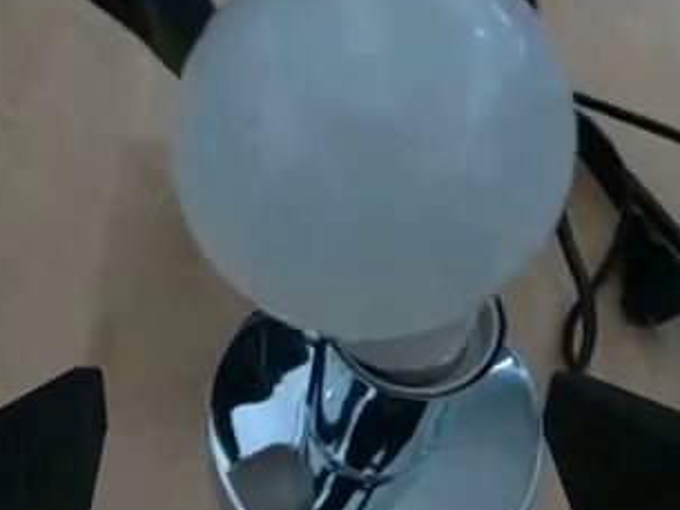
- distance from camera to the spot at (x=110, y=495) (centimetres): 21
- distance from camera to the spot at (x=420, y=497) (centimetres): 21
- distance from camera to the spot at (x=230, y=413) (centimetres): 22
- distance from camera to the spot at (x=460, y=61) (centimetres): 9
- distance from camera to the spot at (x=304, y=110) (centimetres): 9
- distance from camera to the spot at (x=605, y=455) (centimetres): 9
